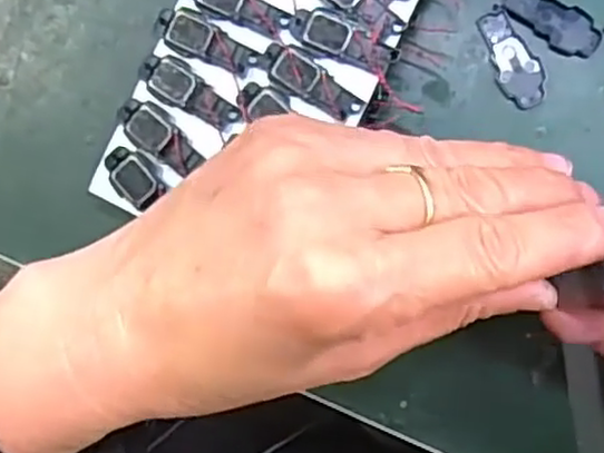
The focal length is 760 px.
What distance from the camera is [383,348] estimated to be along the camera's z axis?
21.0 cm

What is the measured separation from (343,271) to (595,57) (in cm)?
16.1

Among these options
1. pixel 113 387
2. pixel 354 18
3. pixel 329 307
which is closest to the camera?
pixel 329 307

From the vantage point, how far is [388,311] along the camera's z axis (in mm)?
178

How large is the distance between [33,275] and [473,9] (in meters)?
0.180

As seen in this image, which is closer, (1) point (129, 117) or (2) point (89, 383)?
(2) point (89, 383)

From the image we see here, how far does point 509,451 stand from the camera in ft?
0.905

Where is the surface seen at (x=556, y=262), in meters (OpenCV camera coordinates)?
(0.066, 0.009, 0.194)

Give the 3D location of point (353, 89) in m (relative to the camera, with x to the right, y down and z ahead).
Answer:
(0.019, -0.049, 0.272)

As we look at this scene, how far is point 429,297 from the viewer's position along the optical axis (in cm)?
18.0

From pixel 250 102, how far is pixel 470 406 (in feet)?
0.450

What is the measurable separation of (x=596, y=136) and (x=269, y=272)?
6.28 inches

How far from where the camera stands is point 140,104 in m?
0.282

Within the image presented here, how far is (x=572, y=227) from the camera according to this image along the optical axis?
19.6cm

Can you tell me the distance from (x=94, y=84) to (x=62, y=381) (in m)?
0.138

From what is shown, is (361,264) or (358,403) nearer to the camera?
(361,264)

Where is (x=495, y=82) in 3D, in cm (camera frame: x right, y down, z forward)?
(7.3, -5.4, 28.2)

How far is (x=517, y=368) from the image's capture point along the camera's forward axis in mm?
278

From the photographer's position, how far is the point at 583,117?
0.278m

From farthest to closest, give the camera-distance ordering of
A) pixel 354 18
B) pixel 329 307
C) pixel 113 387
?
pixel 354 18 > pixel 113 387 > pixel 329 307

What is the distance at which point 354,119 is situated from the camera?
0.275 m
